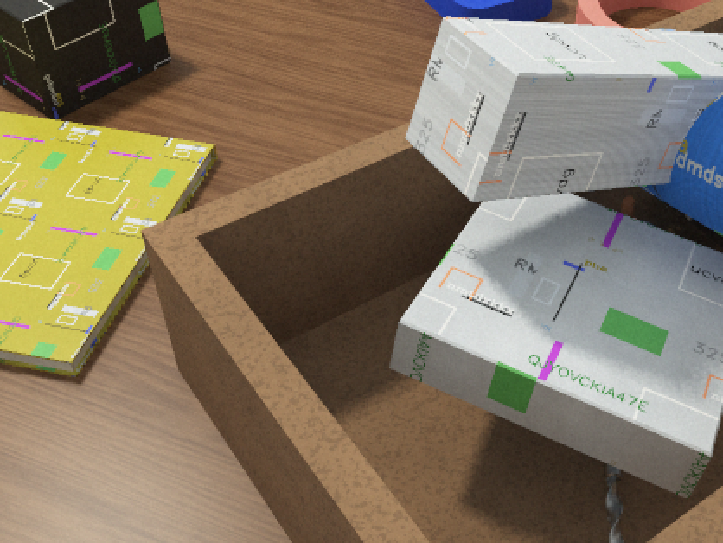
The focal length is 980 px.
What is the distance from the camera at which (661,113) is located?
32.8cm

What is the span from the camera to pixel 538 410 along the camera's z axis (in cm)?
31.1

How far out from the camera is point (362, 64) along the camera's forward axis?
54.8 cm

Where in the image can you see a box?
(585, 332)

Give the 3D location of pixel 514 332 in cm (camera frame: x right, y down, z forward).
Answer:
(5.0, 2.0, 31.8)

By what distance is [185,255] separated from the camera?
33.7cm

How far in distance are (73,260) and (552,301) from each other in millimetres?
212

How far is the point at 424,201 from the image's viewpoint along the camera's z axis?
0.40 metres

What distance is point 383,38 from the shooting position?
0.57 m

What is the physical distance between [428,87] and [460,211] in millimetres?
105

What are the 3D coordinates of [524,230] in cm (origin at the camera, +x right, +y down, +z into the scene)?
(6.0, -1.5, 35.8)

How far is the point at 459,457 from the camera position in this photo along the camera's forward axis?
360 millimetres

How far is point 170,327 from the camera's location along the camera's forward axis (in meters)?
0.38
